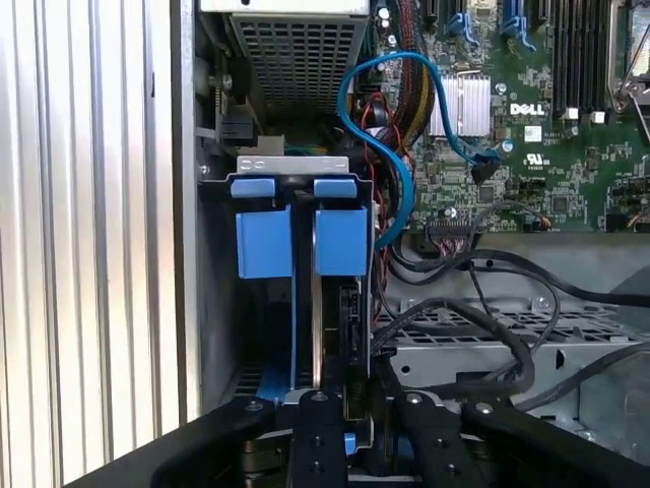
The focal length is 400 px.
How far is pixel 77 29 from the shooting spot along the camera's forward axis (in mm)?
297

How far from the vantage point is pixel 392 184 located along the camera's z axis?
0.730 feet

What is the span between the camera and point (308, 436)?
0.09m

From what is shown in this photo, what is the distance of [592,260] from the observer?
1.056 ft

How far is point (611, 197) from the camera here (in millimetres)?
309

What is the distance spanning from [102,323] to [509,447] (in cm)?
30.2

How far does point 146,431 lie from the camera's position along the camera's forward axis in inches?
12.22

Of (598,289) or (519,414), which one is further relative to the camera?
(598,289)

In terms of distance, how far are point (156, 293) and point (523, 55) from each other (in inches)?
12.96

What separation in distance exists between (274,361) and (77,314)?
0.17m

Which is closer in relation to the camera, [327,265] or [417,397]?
[417,397]

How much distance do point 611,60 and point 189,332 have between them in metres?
0.35

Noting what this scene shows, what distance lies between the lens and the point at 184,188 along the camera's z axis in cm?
14.7

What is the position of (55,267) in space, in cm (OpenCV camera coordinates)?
(-20.4, 1.4, 30.2)

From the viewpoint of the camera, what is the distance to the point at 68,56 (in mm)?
297

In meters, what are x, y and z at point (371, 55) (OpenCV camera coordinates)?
(0.032, -0.130, 0.269)

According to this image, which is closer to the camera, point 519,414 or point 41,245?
point 519,414
